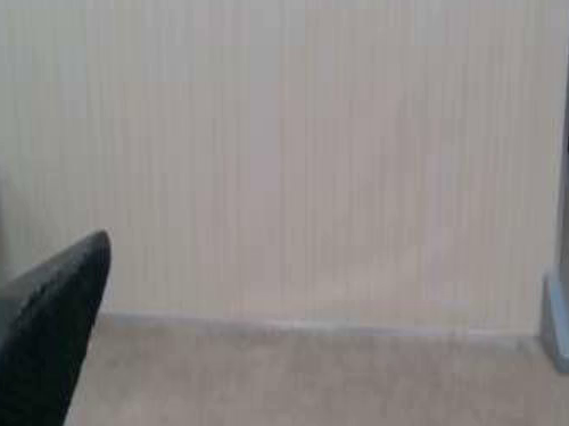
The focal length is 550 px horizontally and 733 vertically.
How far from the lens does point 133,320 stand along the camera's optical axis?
120.3cm

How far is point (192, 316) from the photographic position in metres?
1.217

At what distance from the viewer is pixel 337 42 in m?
1.074

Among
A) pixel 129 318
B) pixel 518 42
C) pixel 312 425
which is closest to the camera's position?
pixel 312 425

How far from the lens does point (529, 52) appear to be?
102.2cm

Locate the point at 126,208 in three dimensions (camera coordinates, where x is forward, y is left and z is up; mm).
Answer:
(1199, 337, 7)

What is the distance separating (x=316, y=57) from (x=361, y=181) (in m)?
0.203

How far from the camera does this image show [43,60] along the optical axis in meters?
1.171

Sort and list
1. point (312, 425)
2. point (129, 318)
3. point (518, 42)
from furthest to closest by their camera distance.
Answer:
1. point (129, 318)
2. point (518, 42)
3. point (312, 425)

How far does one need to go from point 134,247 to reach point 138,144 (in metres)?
0.168

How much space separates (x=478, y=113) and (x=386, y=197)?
21.4 cm

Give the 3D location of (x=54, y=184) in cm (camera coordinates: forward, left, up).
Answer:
(121.5, 49.7, 4.5)

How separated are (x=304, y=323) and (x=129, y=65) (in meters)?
0.539

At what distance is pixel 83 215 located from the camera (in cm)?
121.7

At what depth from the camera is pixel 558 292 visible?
1040mm

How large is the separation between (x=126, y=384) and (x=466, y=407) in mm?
572

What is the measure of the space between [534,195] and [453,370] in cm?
31.0

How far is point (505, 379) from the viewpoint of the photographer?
95.8 centimetres

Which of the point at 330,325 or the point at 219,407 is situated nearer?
the point at 219,407

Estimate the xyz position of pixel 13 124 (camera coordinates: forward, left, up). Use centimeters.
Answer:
(120.6, 57.9, 14.1)

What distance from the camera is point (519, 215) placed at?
1076mm

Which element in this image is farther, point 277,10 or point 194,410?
point 277,10

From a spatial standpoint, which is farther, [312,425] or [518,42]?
[518,42]
